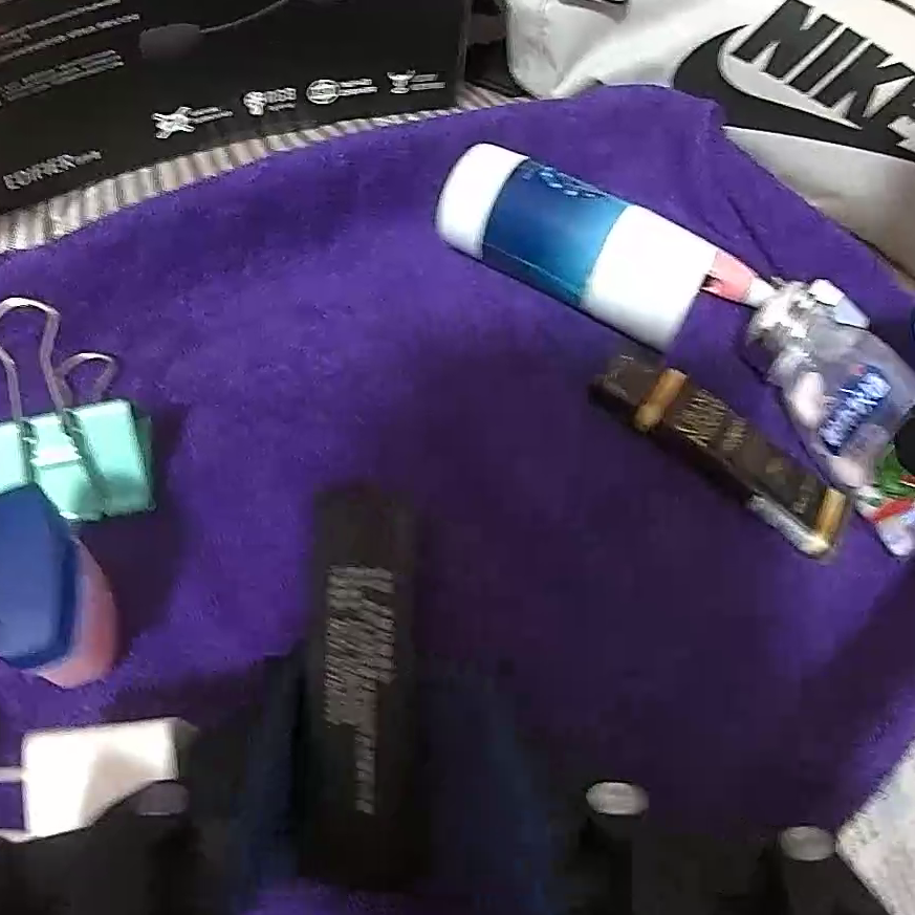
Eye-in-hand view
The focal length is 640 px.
**After turning this image 90 degrees to the right, is the white charger in the top or bottom half?**
top

**Is it untrue that the black tube is not right of the white charger?**
yes

